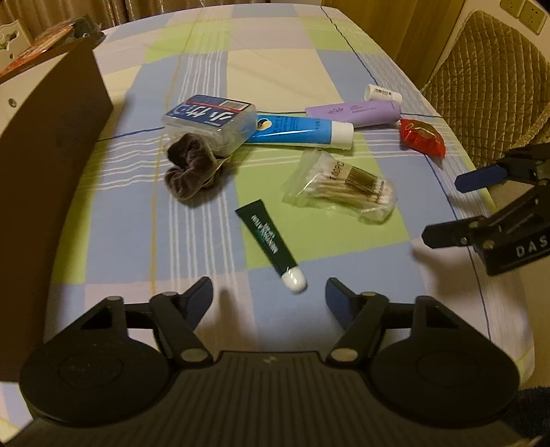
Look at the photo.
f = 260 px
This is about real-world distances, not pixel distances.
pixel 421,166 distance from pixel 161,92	340 millimetres
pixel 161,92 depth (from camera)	289 millimetres
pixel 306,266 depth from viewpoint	197 millimetres
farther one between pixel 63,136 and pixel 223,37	pixel 223,37
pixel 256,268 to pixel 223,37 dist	406 millimetres
